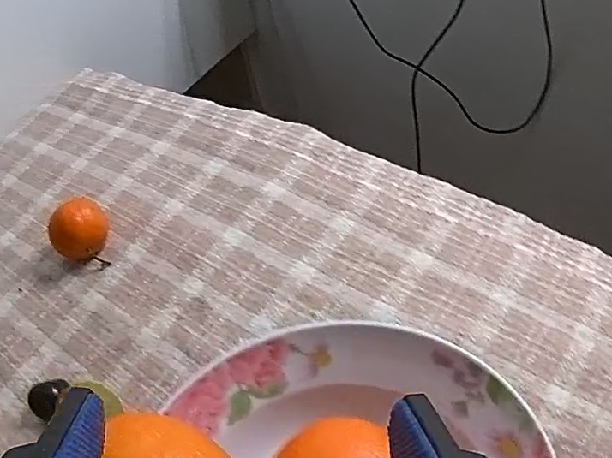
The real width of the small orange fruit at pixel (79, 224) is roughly 4 cm.
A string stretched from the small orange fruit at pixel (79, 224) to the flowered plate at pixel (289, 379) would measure 16 cm.
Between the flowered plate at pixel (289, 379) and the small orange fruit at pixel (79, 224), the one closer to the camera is the flowered plate.
